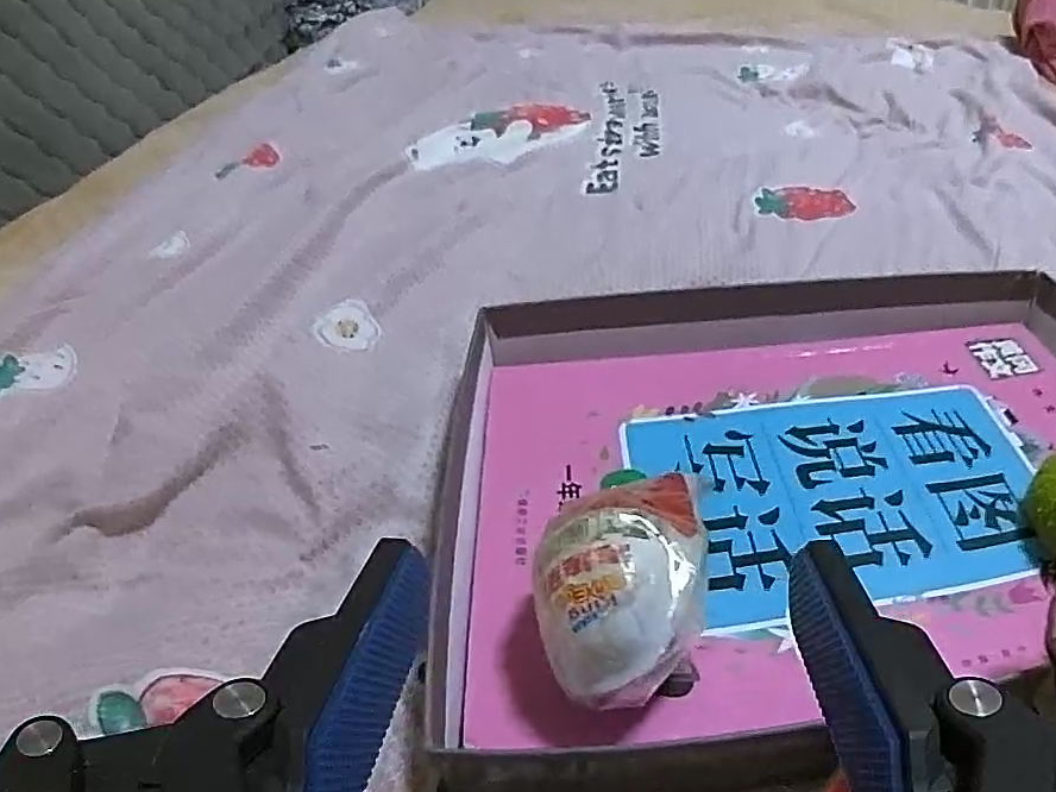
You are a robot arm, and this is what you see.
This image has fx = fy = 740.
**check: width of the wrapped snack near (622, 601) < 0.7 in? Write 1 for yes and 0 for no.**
0

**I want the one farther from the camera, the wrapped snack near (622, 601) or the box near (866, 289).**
box

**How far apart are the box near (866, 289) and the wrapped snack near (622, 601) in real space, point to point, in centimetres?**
23.6

